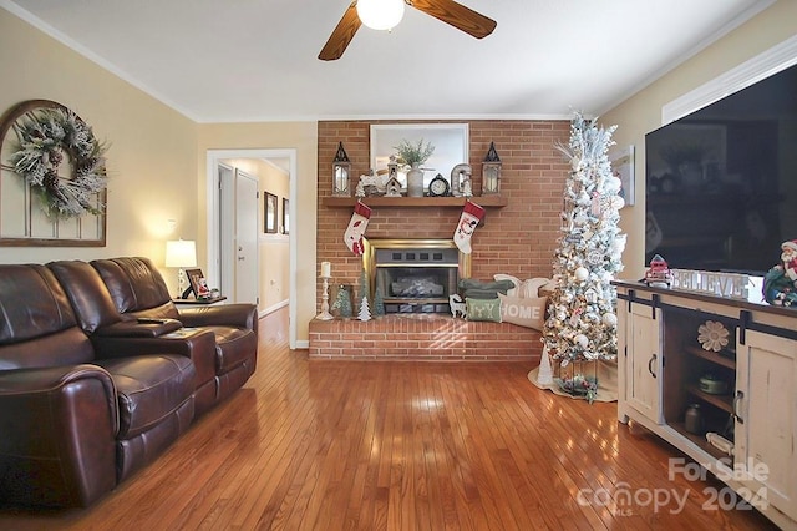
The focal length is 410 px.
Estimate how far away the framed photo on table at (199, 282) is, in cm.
383.1
